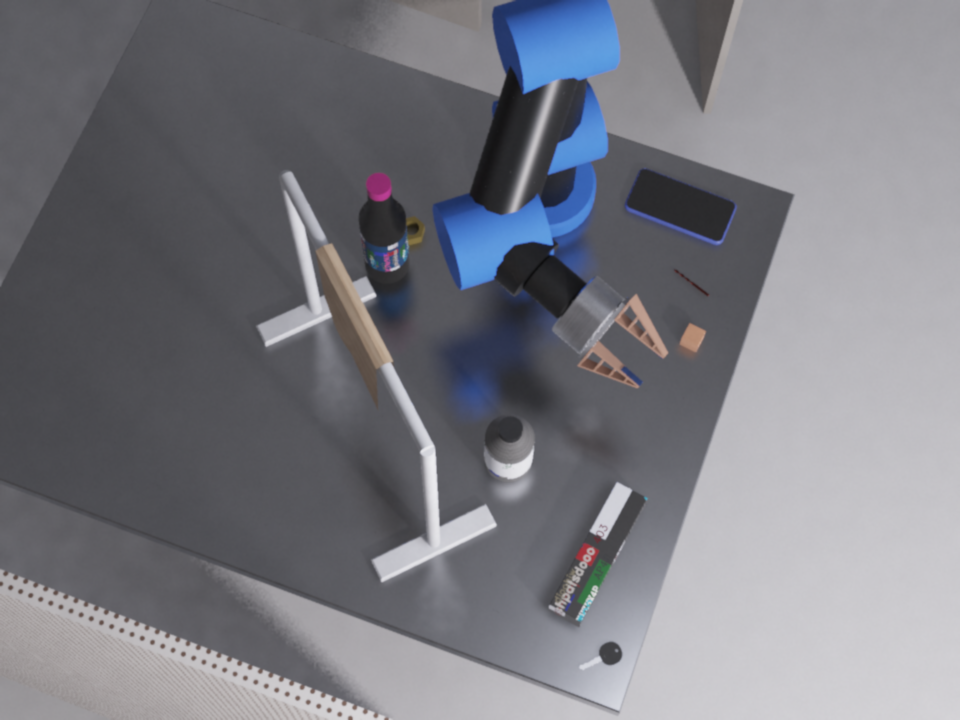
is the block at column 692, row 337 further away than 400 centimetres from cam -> No
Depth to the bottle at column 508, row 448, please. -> 194 centimetres
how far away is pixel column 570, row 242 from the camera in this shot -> 215 centimetres
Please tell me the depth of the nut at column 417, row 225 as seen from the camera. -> 214 centimetres
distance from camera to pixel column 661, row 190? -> 217 centimetres
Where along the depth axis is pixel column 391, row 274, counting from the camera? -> 210 centimetres
